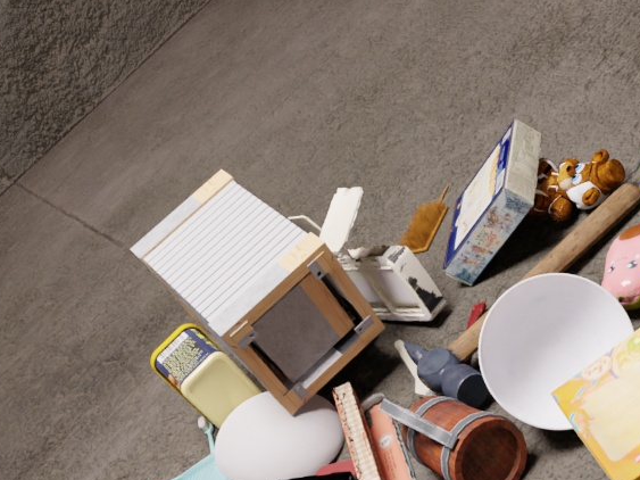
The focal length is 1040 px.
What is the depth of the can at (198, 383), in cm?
126.2
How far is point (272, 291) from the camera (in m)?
1.11
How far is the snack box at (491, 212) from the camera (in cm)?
122.3
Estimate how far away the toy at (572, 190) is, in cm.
119.1
